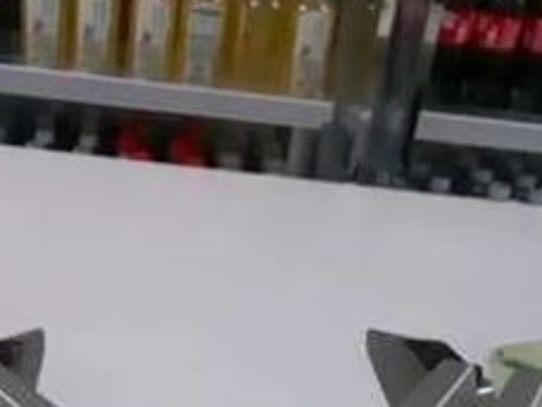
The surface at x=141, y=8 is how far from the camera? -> 39.9 in
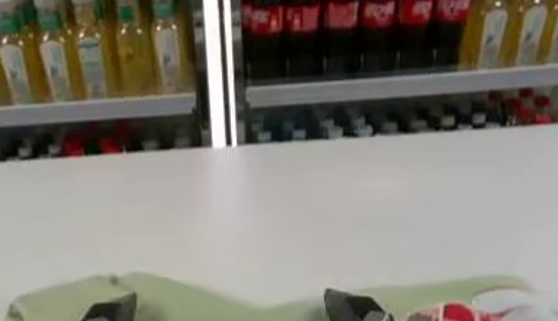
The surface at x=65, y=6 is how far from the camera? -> 35.0 in
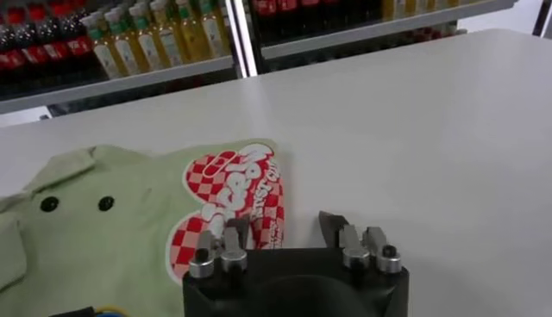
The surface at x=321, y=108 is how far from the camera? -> 15.3 in
